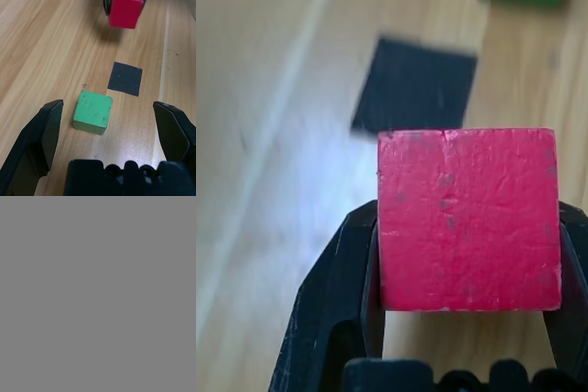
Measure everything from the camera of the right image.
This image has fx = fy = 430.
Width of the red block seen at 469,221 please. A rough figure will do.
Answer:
42 mm
